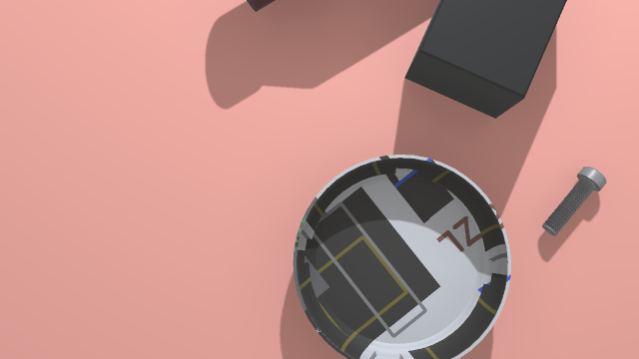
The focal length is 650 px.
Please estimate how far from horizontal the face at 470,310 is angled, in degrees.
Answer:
46
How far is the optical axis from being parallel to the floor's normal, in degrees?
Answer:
5
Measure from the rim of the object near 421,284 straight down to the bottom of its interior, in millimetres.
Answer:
19
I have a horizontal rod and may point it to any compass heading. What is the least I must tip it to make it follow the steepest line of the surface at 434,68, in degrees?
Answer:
90
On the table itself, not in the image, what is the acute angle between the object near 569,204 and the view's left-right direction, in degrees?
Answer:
49
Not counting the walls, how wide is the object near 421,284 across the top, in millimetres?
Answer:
91
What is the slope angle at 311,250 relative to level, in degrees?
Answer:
47
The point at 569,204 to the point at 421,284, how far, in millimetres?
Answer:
76
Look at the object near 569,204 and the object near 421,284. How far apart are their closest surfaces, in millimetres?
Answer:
24
